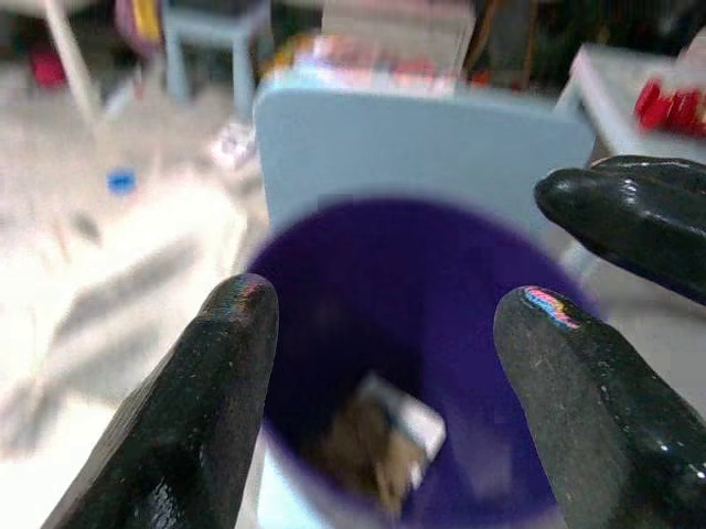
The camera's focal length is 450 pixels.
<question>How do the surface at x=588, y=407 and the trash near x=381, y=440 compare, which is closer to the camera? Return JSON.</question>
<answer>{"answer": "surface at x=588, y=407"}</answer>
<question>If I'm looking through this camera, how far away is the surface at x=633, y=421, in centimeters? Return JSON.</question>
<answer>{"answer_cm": 6.0}</answer>
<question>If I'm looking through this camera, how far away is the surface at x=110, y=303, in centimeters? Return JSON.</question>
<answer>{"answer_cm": 98.3}</answer>
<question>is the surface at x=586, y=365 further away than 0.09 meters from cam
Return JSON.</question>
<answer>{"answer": false}</answer>
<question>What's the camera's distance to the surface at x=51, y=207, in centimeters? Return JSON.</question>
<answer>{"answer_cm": 116.6}</answer>
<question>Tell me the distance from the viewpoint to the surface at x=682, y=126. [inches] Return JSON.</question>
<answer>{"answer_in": 31.8}</answer>
